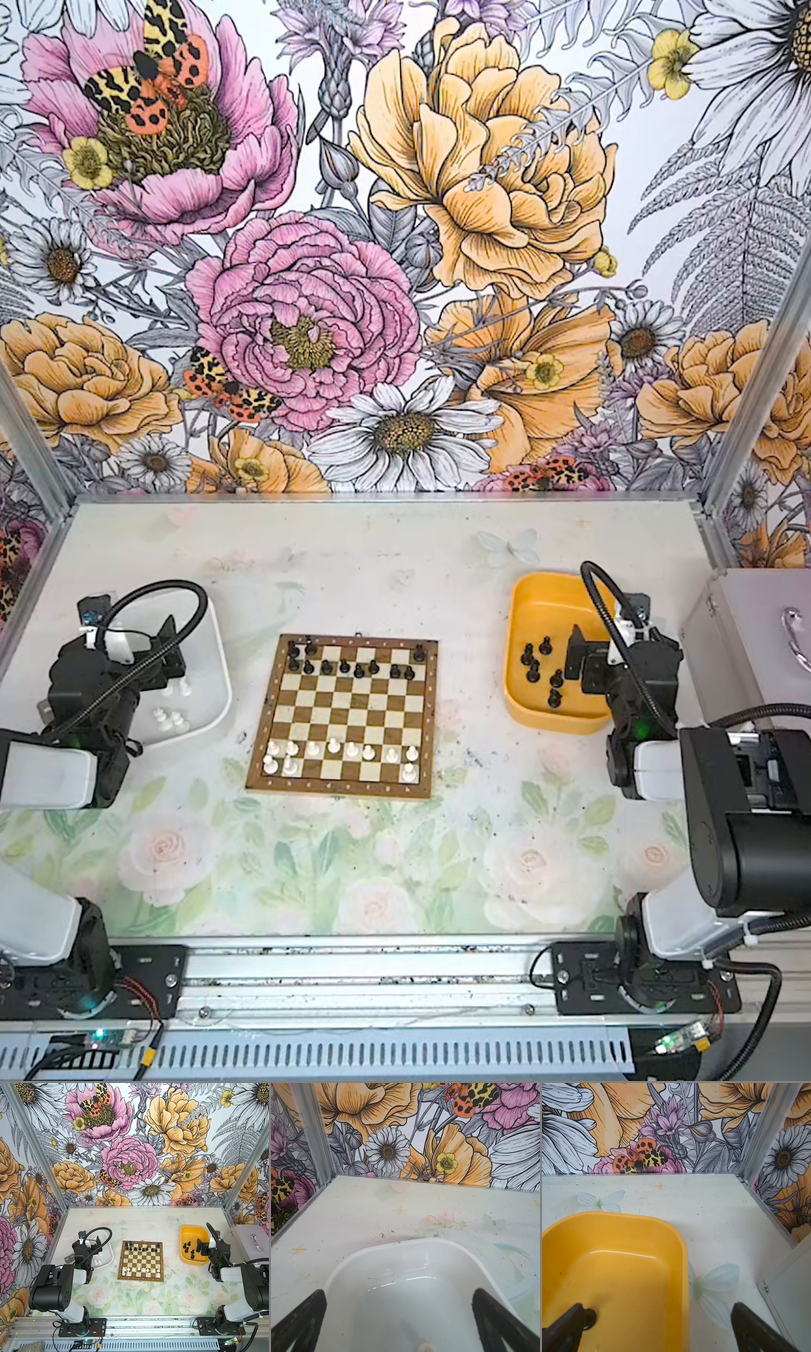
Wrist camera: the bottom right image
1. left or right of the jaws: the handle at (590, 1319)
Left, I think.
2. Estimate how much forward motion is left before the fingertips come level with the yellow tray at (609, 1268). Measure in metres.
Still 0.101m.
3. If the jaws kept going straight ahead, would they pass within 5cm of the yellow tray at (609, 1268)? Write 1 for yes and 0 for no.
0
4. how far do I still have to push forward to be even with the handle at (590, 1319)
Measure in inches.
1.6in along the approach axis.
